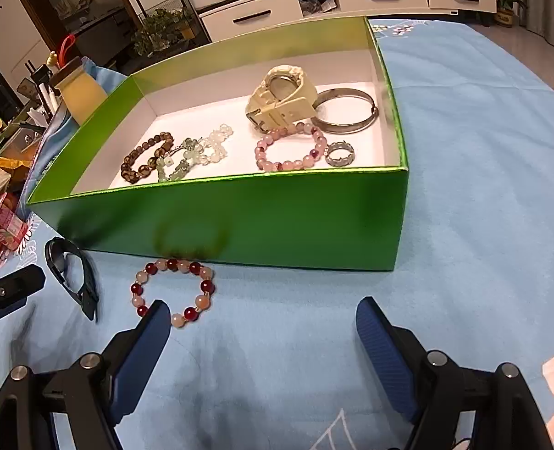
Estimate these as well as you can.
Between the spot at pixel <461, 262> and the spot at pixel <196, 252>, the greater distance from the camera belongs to the spot at pixel <196, 252>.
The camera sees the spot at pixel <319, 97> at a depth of 235 millimetres.
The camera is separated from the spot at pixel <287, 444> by 103 millimetres.
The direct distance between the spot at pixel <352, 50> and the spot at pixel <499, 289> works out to 229 millimetres.
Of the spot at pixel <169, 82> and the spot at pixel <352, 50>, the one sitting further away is the spot at pixel <169, 82>.
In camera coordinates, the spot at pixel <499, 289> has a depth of 113 millimetres.
